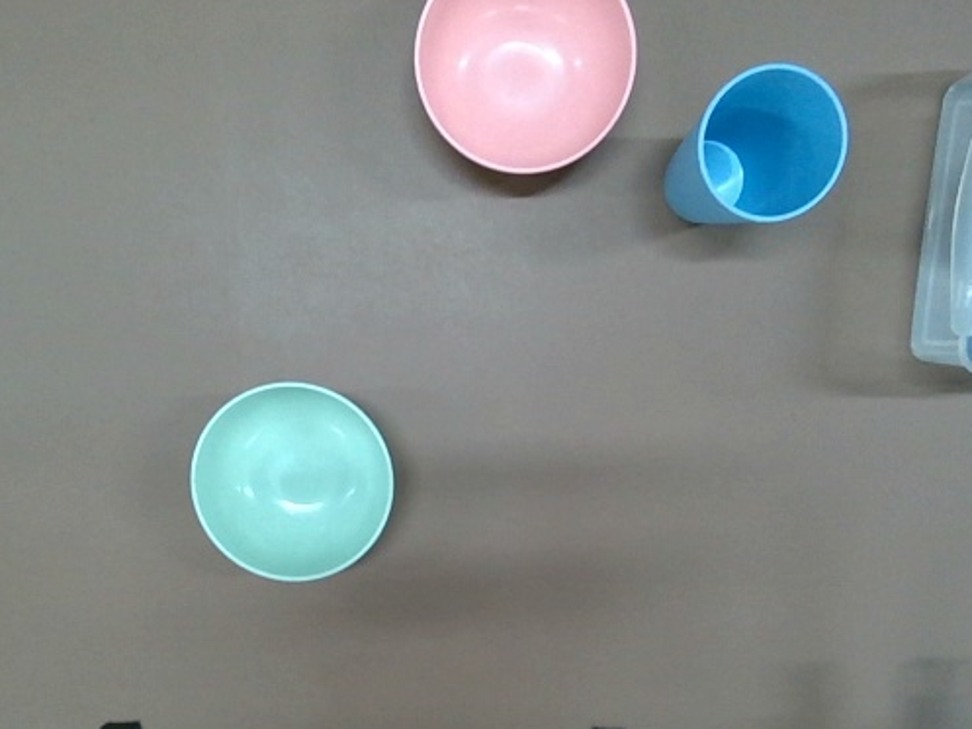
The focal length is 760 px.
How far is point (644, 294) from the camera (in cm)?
53.1
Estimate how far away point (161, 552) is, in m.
0.566
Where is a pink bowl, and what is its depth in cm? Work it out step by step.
Pixel: (525, 75)
Edges: (419, 85), (630, 85)
Span in the image = 630 - 419 = 211 px
True span ≈ 13.0 cm
Depth = focal length * true span / span in the image = 760 * 13.0 / 211 = 46.8 cm
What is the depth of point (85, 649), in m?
0.578
